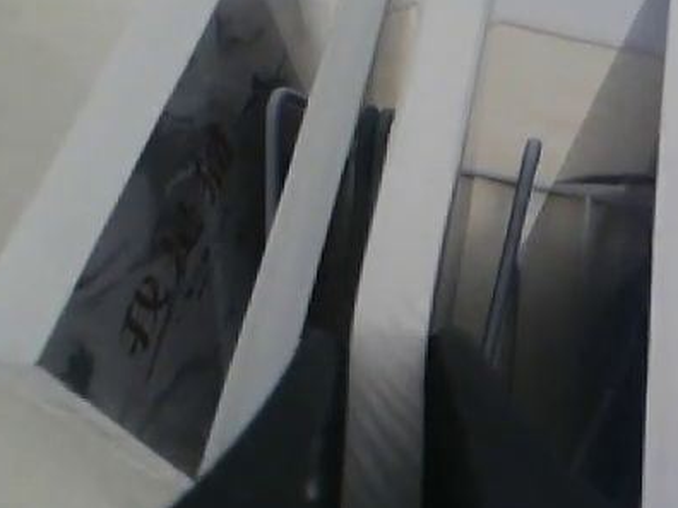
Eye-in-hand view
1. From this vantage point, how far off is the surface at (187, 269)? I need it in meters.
0.208 m
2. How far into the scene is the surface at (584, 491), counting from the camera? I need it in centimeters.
8.1 cm
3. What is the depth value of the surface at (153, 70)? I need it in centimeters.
18.5 cm
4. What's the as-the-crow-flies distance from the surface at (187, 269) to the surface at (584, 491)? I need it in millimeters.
142 mm
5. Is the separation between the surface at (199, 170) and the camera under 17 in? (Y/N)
Y
